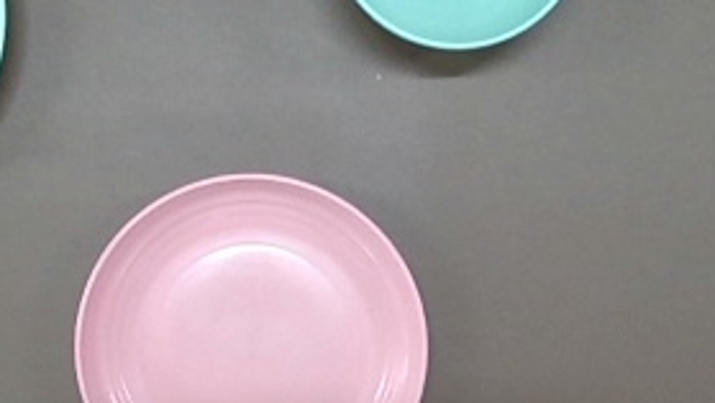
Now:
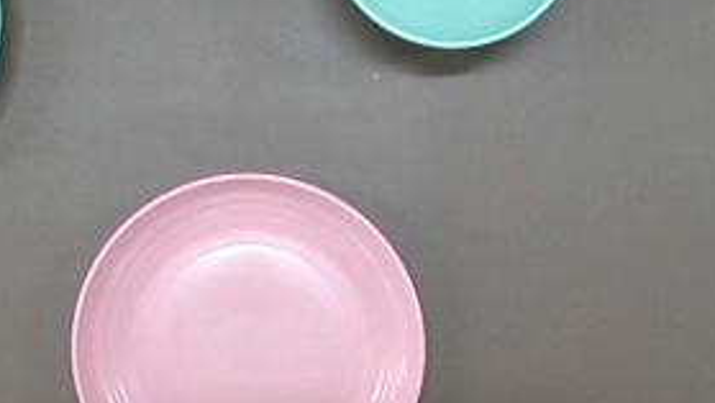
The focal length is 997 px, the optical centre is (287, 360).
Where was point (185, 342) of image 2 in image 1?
[188, 342]
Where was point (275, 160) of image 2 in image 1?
[278, 160]
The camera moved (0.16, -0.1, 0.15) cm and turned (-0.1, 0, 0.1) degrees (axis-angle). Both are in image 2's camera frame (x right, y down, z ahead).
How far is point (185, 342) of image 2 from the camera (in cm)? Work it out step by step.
In image 1: (188, 342)
Lens distortion: small
With the camera's turn undone = (188, 342) rotated by (0.1, 0, -0.1) degrees = (188, 340)
Shift in x = 188 - 185 = 3 px, too small to triangulate
Estimated depth: about 57.7 cm
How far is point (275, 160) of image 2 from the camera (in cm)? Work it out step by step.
In image 1: (278, 160)
Lens distortion: small
With the camera's turn undone = (278, 160) rotated by (0.1, 0, -0.1) degrees = (278, 158)
Shift in x = 278 - 275 = 3 px, too small to triangulate
Estimated depth: about 56.8 cm
